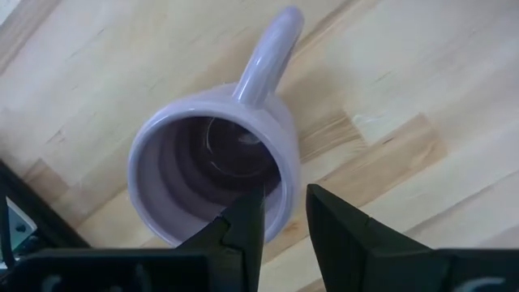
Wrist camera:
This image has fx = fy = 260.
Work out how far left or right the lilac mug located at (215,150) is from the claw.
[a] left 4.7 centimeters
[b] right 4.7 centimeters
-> [a]
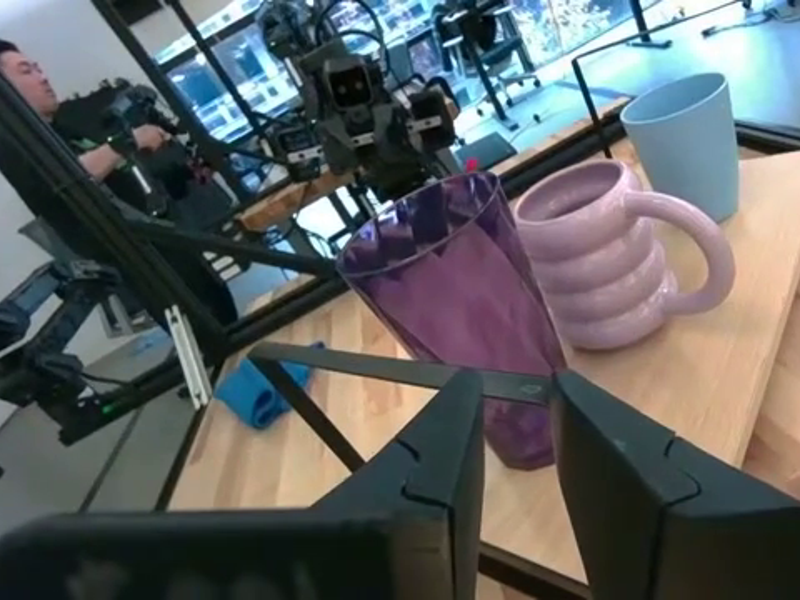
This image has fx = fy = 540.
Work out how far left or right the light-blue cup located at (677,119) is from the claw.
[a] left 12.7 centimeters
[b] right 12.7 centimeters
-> [b]
